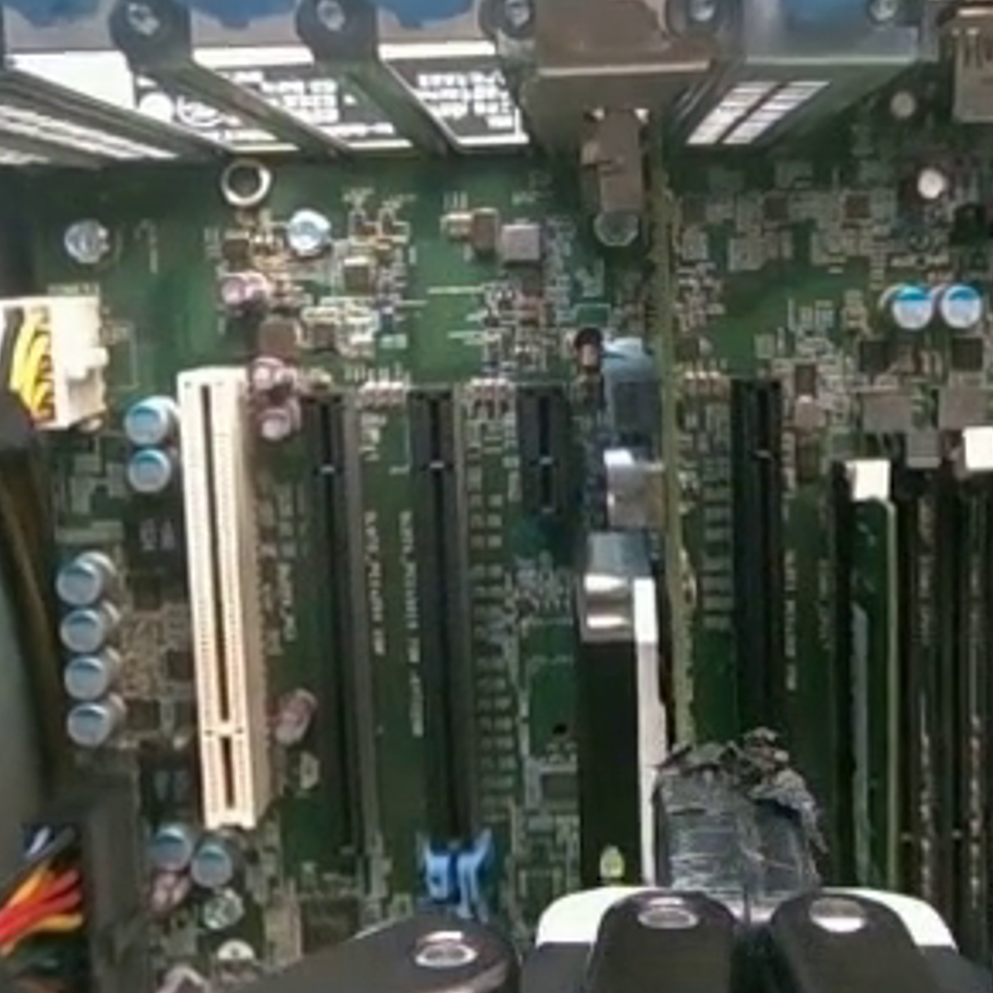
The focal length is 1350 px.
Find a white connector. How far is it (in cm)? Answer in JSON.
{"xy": [213, 397], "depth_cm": 24.4}
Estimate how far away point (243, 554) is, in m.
0.252
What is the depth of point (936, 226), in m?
0.262
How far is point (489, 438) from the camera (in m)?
0.260
